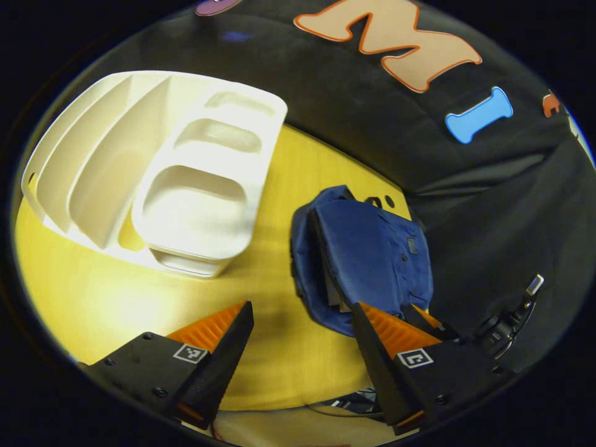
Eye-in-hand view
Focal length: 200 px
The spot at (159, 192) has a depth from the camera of 14.8 cm.
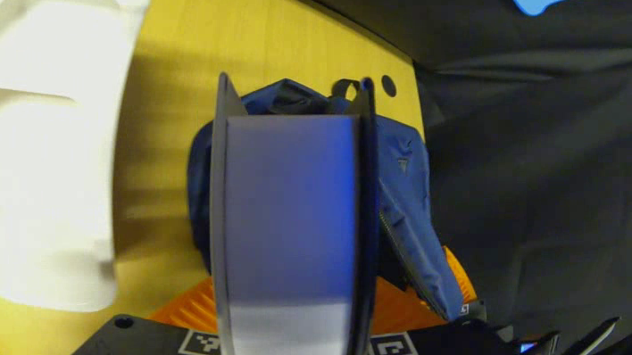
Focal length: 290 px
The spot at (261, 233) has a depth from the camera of 6.8 cm.
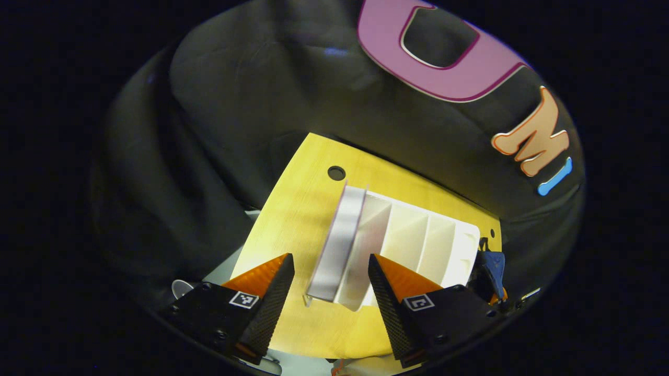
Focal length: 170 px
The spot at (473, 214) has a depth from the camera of 57.1 cm.
